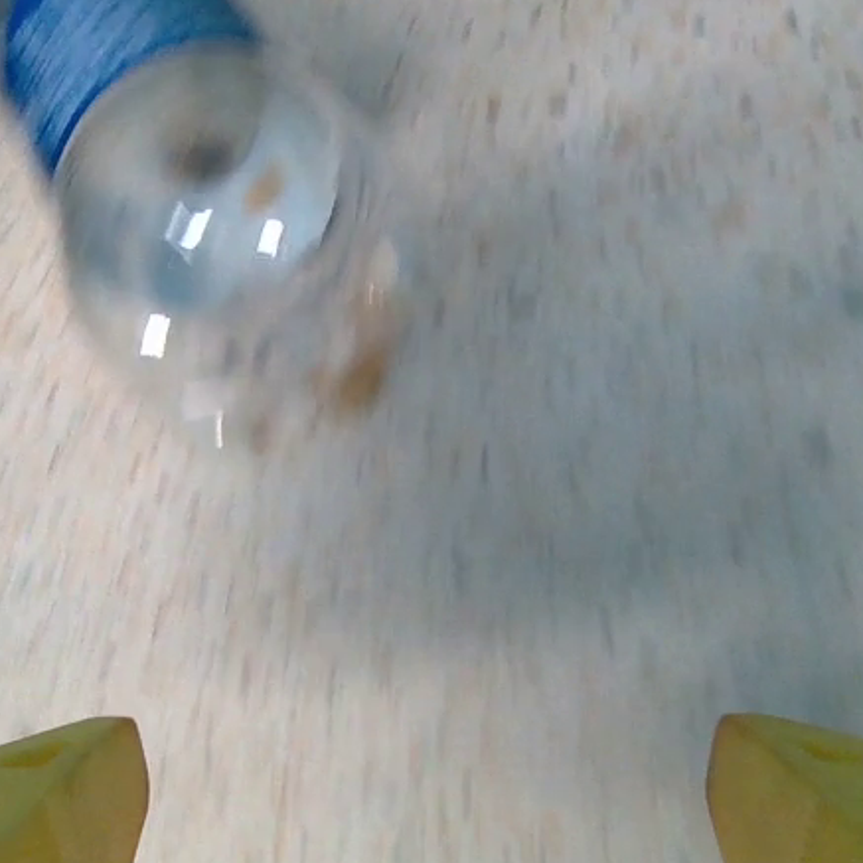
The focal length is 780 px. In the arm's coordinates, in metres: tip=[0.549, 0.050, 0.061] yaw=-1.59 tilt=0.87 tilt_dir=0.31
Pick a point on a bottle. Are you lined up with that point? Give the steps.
Bottle: pixel (220, 194)
Where the gripper would land, going straight down: (519, 755)
Gap right in the image ≈ -0.036 m
Gap up in the image ≈ 0.092 m
Image right, in the arm's axes = (cos(yaw), sin(yaw)) = (cos(-1.59), sin(-1.59)) = (-0.019, -1.000)
Image up, in the arm's axes = (-sin(yaw), cos(yaw)) = (1.000, -0.019)
Move = gap right * image right + gap up * image up = -0.036 * (-0.019, -1.000) + 0.092 * (1.000, -0.019) = (0.093, 0.034) m
Goal = tip + move = (0.549, 0.050) + (0.093, 0.034) = (0.642, 0.084) m
Length of the move = sqrt(0.093^2 + 0.034^2) = 0.099 m
Lined up (within 0.02 m)? 0.099 >= 0.02, so no
